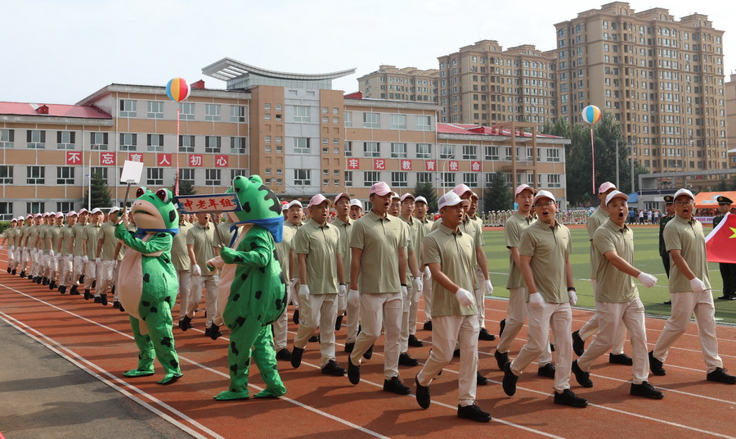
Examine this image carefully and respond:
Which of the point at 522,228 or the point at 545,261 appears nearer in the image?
the point at 545,261

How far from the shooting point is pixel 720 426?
6223 millimetres

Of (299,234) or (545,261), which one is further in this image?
(299,234)

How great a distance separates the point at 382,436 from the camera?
20.1ft

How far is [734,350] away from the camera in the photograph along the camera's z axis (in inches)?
376

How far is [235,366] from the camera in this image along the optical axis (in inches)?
291

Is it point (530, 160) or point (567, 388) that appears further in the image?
point (530, 160)

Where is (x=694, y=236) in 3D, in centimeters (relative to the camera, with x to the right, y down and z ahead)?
(377, 19, 808)

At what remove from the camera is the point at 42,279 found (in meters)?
21.9

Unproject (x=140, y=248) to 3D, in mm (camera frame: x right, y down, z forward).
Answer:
(-2657, 339, 8164)

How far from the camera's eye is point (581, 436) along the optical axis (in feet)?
19.7

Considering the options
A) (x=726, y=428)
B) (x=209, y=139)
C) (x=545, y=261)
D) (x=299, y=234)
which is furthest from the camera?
(x=209, y=139)

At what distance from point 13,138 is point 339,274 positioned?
53.7 m

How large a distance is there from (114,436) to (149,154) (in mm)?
55889

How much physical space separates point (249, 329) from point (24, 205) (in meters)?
54.8

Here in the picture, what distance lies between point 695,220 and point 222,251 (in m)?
5.58

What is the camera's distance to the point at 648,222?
65.9m

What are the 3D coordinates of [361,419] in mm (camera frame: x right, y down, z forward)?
(-58, 1905, 6668)

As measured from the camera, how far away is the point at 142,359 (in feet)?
28.6

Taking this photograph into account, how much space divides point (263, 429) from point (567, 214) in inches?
2581

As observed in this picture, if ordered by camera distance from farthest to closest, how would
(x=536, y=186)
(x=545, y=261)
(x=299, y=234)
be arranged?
(x=536, y=186), (x=299, y=234), (x=545, y=261)

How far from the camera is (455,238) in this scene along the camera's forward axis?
6.98 meters

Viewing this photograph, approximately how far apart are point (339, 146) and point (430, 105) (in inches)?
432
